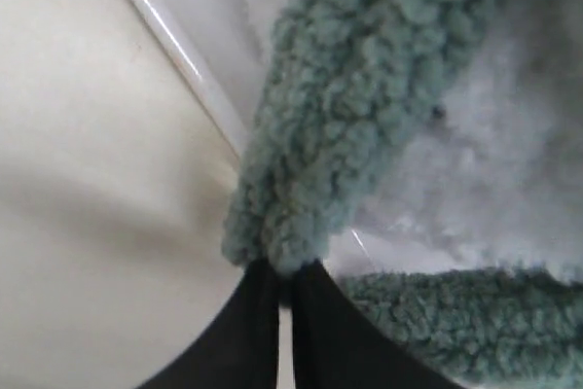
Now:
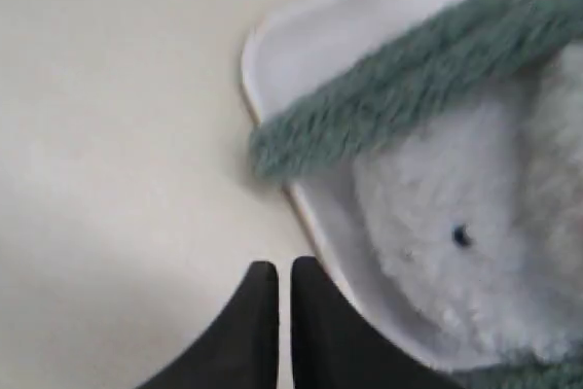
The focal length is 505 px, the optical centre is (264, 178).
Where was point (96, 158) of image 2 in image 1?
out of view
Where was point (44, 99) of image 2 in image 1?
out of view
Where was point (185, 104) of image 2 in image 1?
out of view
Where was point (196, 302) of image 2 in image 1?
[28, 224]
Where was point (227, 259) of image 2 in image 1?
[70, 151]
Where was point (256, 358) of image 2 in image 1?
on the gripper
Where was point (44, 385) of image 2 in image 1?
out of view
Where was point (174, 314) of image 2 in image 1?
out of view
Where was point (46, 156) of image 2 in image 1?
out of view
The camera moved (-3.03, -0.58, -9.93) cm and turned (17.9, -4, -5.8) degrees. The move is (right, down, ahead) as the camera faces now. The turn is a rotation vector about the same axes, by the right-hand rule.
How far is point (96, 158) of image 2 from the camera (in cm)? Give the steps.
Same point in image 1: out of view, so can't triangulate
Estimated depth ~ 24.2 cm
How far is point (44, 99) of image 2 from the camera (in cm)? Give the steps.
Same point in image 1: out of view, so can't triangulate
Estimated depth ~ 23.9 cm
